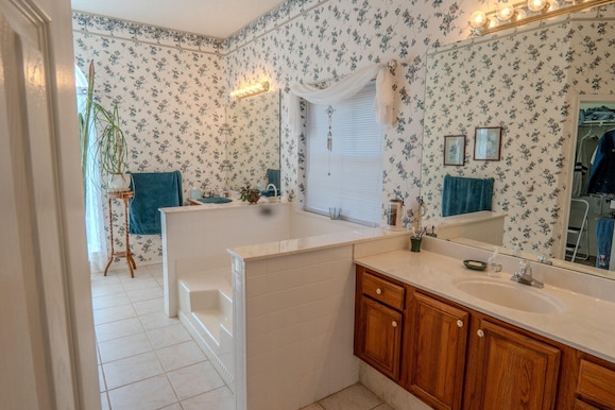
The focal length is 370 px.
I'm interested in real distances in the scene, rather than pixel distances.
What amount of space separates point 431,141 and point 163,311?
276 centimetres

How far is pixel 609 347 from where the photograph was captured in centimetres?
125

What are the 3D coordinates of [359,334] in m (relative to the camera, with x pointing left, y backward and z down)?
(-0.32, -2.29, 0.80)

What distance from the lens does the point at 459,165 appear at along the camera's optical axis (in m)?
2.25

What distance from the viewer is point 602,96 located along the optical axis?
5.40 feet

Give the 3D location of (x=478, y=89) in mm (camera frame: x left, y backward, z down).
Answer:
(-988, -2102, -665)

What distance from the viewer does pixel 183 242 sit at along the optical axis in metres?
3.34

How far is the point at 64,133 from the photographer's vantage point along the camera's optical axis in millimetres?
541

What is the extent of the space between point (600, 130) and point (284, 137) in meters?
2.74

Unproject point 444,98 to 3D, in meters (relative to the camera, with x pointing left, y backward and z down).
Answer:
(-0.85, -2.27, -0.66)

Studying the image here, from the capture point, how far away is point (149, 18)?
13.6ft

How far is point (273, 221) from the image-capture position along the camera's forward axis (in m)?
3.82

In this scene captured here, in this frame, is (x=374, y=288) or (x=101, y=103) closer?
(x=374, y=288)

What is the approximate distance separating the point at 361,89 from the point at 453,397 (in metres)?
2.26

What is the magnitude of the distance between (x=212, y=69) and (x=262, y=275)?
3800 millimetres

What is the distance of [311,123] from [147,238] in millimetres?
2631

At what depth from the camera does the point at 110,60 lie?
14.0 feet

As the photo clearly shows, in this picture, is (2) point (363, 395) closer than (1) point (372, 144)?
Yes

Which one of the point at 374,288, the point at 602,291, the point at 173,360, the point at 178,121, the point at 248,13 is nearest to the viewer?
the point at 602,291

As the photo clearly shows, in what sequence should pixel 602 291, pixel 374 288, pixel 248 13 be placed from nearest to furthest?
pixel 602 291 → pixel 374 288 → pixel 248 13

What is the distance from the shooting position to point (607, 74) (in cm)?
162

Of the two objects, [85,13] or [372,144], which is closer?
[372,144]

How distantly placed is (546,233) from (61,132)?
2.08 m
